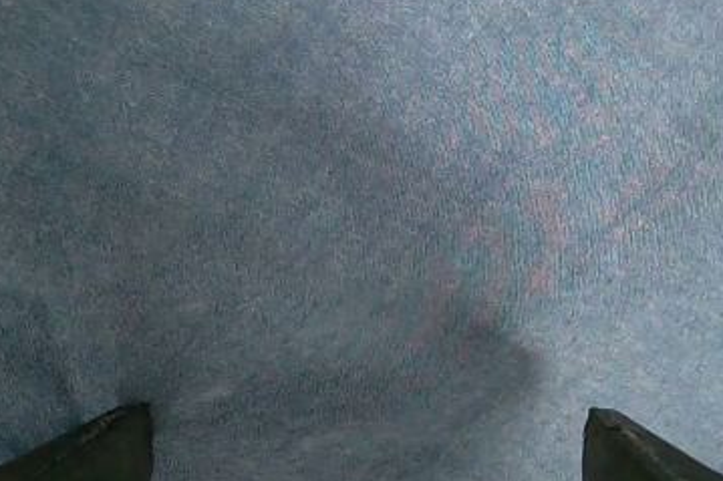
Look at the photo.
- Tell the distance of the fingers tips to the cloth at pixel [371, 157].
Options: 4.9cm | 2.5cm
- 4.9cm
